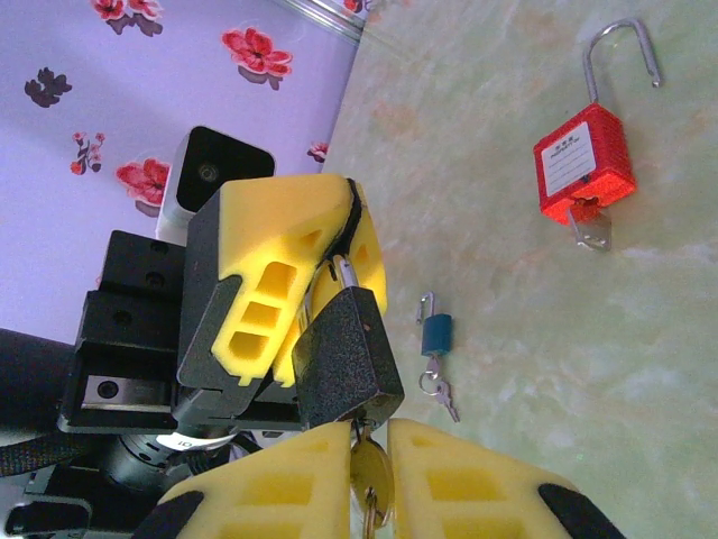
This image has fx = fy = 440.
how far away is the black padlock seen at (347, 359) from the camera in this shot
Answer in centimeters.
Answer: 9.4
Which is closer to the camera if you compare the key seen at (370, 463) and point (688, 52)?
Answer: key seen at (370, 463)
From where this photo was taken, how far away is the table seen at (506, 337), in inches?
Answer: 9.6
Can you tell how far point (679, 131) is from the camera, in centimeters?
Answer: 18.8
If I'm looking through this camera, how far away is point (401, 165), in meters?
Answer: 0.432
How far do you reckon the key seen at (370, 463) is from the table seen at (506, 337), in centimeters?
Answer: 17.5
